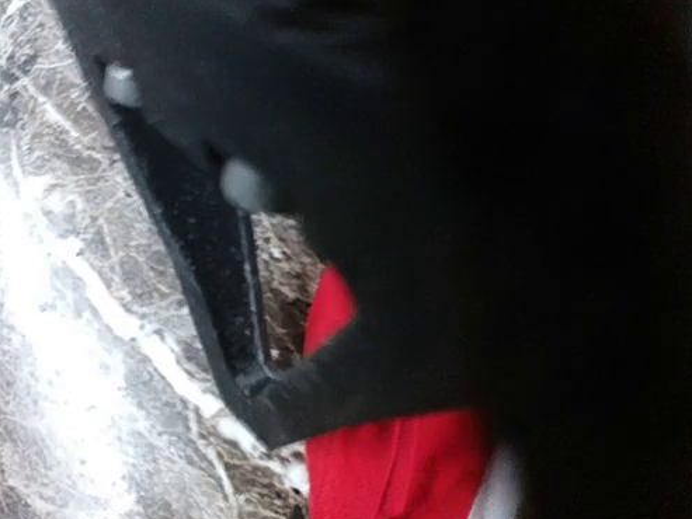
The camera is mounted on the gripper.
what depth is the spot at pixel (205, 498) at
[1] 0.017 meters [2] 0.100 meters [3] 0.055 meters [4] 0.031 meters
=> [2]
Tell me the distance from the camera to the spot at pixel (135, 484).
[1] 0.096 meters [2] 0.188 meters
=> [1]
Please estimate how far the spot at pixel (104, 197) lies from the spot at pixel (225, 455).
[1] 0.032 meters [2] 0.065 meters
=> [2]
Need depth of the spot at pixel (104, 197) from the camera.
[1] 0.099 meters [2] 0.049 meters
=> [1]
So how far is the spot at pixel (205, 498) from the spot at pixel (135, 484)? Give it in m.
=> 0.017 meters
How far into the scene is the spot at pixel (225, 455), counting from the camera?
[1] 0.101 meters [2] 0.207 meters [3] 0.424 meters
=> [1]
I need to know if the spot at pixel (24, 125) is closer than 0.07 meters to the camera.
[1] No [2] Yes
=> [1]
